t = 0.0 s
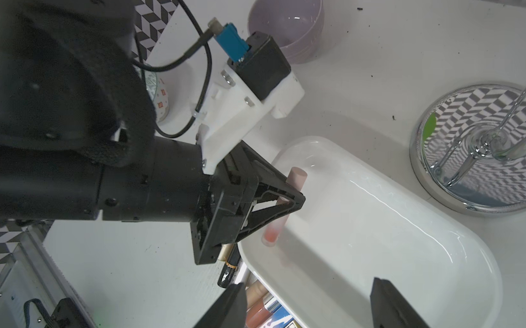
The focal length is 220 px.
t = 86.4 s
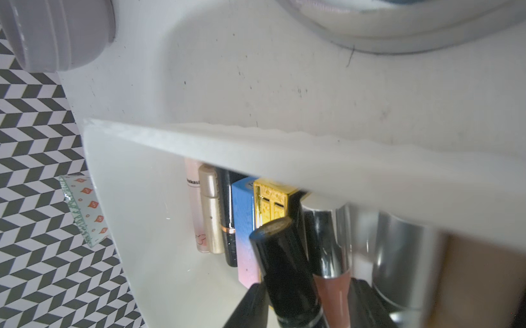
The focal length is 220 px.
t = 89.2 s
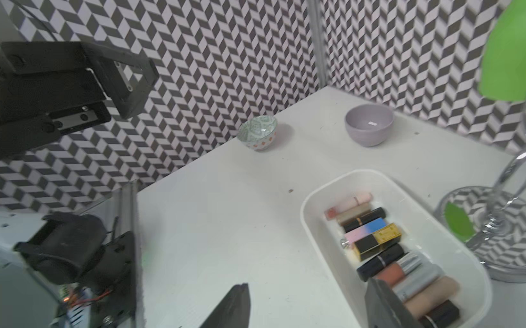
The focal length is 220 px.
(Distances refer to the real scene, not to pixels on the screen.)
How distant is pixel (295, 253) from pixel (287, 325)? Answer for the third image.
100 mm.
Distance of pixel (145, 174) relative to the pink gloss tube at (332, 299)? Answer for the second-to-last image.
144 mm.
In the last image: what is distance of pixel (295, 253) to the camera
365 mm.
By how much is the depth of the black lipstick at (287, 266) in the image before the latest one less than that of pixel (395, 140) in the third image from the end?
177 mm.
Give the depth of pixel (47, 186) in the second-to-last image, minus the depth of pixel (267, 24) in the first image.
139 mm.
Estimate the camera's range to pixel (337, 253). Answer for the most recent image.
341 mm.
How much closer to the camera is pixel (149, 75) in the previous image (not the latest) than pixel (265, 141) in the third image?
364 mm.
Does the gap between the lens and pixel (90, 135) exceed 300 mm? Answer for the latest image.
Yes.
